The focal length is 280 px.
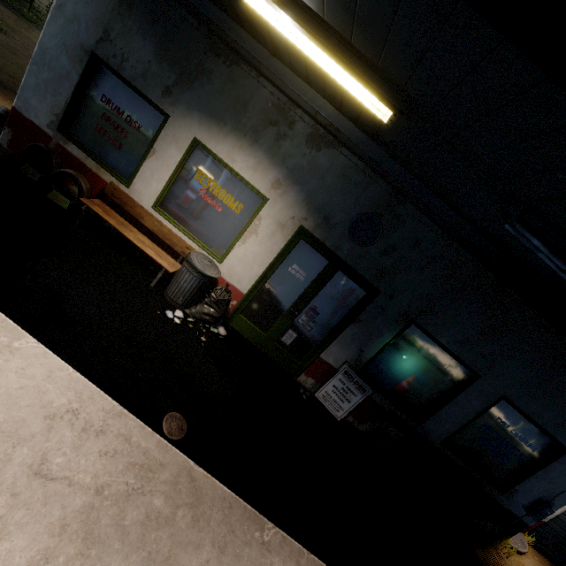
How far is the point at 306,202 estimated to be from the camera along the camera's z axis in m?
5.09

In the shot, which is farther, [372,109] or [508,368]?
[508,368]

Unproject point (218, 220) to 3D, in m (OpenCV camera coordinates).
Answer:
(-1.24, -1.20, 5.46)

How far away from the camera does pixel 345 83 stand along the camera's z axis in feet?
9.80

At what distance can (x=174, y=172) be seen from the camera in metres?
5.28

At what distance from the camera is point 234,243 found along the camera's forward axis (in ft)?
17.8

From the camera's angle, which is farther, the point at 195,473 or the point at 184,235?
the point at 184,235

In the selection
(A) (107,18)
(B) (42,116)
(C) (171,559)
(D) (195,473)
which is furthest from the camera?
(B) (42,116)

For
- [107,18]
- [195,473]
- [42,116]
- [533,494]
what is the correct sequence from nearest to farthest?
[195,473]
[107,18]
[42,116]
[533,494]

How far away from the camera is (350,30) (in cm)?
251

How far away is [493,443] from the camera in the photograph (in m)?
5.73

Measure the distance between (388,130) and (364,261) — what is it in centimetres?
217

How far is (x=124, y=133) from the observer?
5324 mm

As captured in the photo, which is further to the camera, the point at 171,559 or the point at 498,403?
the point at 498,403

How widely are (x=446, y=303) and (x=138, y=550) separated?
533cm

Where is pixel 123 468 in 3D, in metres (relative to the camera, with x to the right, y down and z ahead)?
(-1.42, 1.64, 2.51)

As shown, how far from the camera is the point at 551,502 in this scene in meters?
5.79

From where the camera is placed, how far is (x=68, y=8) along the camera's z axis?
490 centimetres

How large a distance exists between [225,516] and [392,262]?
172 inches

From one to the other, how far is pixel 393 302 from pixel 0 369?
5356mm

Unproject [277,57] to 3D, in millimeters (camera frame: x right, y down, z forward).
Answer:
(-90, -3532, 4441)

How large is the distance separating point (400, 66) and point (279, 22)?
1324 mm

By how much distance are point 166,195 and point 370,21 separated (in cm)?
441
